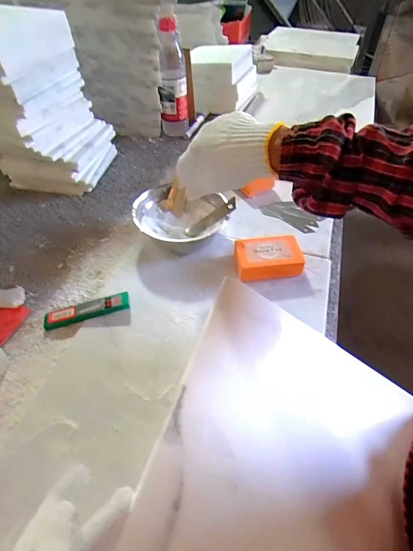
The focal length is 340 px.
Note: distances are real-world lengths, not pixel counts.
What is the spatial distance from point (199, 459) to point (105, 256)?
0.36 meters

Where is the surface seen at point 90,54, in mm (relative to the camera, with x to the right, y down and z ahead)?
(-251, -481, 737)

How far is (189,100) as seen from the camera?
0.80 meters

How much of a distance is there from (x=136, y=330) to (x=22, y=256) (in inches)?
10.01

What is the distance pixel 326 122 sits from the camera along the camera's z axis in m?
0.32

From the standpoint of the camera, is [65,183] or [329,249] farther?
[65,183]

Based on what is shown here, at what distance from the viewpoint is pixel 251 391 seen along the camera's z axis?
0.33 m

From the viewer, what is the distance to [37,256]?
54.7 centimetres

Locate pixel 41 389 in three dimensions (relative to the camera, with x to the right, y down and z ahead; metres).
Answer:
(-0.190, 0.131, 0.390)

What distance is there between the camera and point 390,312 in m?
1.63

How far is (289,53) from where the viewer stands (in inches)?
45.17

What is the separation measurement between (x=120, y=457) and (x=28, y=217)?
0.47 metres

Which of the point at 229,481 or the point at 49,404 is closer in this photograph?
the point at 229,481

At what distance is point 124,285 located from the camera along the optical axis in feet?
1.61

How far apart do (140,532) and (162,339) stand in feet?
0.70

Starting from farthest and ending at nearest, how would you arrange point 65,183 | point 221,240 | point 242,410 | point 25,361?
point 65,183 > point 221,240 > point 25,361 > point 242,410

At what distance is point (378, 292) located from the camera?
1.61 m

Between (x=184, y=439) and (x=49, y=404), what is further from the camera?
(x=49, y=404)

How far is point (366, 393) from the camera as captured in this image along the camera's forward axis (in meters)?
0.42

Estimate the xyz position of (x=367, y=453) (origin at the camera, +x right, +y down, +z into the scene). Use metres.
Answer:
(0.176, 0.194, 0.370)

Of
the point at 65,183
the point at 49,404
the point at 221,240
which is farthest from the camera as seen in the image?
the point at 65,183

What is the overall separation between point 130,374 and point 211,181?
0.804 feet

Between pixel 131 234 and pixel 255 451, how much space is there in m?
0.39
